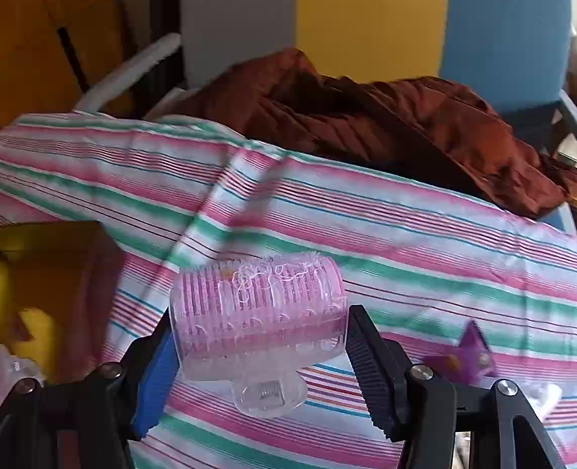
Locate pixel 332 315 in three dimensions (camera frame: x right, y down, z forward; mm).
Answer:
(16, 30, 110)

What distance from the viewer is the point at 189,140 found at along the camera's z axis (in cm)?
40.0

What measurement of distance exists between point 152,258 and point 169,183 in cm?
10.6

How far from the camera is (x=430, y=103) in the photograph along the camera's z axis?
1.295 feet

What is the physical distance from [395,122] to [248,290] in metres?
0.371

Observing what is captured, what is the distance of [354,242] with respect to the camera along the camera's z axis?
0.965 ft

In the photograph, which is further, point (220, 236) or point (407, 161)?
point (407, 161)

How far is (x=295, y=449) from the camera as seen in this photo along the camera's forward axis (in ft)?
0.618

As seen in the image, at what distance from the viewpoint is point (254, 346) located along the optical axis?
105 mm

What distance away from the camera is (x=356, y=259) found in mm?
281

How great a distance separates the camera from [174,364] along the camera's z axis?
97mm

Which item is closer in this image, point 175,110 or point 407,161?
point 407,161

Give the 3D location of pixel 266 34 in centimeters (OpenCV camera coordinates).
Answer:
(-5.0, -55.0, 72.8)

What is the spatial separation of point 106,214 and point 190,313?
29.4 cm

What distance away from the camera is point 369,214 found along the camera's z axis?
1.026 ft

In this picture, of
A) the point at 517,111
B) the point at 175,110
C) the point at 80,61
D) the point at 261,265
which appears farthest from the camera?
the point at 80,61

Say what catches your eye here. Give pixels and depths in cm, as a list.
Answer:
- box (29, 268): 28.3 cm
